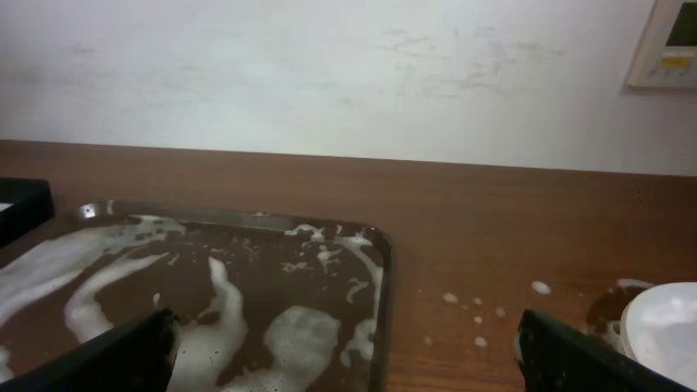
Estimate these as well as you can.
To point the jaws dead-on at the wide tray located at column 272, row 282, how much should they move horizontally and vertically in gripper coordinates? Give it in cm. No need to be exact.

7 cm left, 15 cm down

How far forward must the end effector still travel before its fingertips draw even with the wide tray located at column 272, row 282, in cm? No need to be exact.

Approx. 21 cm

